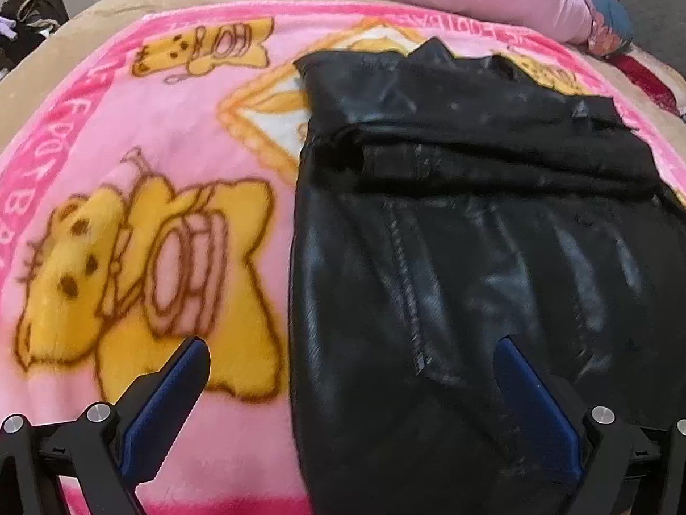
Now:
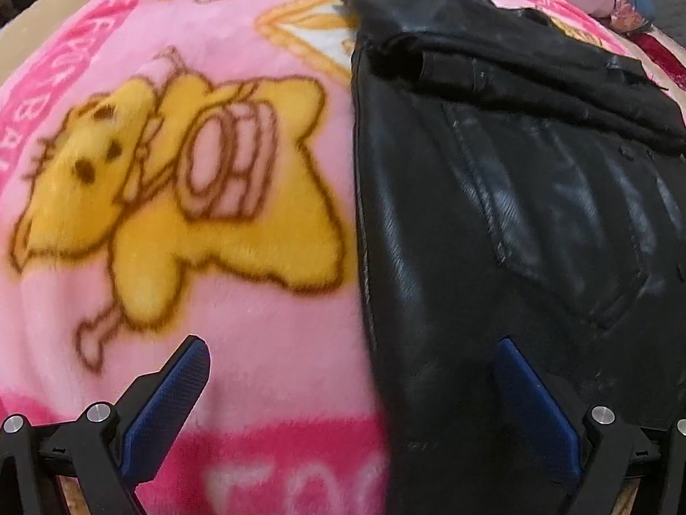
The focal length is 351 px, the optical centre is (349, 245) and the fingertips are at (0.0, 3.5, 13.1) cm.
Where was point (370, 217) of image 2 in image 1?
[298, 341]
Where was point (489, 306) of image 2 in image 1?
[402, 414]
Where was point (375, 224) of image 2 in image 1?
[301, 347]
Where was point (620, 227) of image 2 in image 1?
[561, 311]
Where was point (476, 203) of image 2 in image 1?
[402, 312]
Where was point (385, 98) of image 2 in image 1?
[321, 210]
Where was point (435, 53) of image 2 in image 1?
[378, 146]
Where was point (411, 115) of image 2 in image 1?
[347, 225]
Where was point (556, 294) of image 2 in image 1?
[475, 394]
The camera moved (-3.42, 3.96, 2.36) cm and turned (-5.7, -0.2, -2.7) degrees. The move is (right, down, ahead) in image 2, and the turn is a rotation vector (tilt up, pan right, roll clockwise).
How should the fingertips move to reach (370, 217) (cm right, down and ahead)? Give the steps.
In image 1: (298, 341)
Lens distortion: small
With the camera's turn undone = (298, 341) rotated by (5.7, 0.2, 2.7) degrees = (297, 302)
Parallax in y = 302 - 217 = 85 px
Pixels from centre = 302 - 245 = 57 px
Depth = (focal length * move down - pixels from centre * move ahead) / parallax = (351 * 3.96 - 57 * 2.36) / 85 = (1389.96 - 134.52) / 85 = 1255.44 / 85 = 14.8 cm
Right of the camera = (x - centre x) * depth / focal length = (370 - 349) * 14.8 / 351 = 0.9 cm
Down from the camera = (y - centre y) * depth / focal length = (217 - 245) * 14.8 / 351 = -1.2 cm
From the fingertips = (right, down, depth) - fingertips = (0.9, -1.2, 14.8) - (0.0, 3.5, 13.1) = (0.9, -4.7, 1.7) cm
Would closing now pinch that exact spot? no
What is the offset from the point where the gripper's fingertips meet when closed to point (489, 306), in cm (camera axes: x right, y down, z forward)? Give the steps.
In image 1: (402, 414)
Lens distortion: noticeable, but triangulation still works here
With the camera's turn undone = (402, 414) rotated by (5.7, 0.2, 2.7) degrees = (394, 375)
Parallax in x = 394 - 489 = -95 px
Pixels from centre = 394 - 349 = 45 px
Depth = (focal length * move right - pixels from centre * move ahead) / parallax = (351 * (-3.42) - 45 * 2.36) / (-95) = (-1200.42 - 106.2) / (-95) = -1306.62 / (-95) = 13.8 cm
Right of the camera ~ 5.9 cm
Down from the camera ~ 2.6 cm
From the fingertips = (right, down, depth) - fingertips = (5.9, 2.6, 13.8) - (0.0, 3.5, 13.1) = (5.9, -0.9, 0.7) cm
Would closing now pinch that exact spot? no
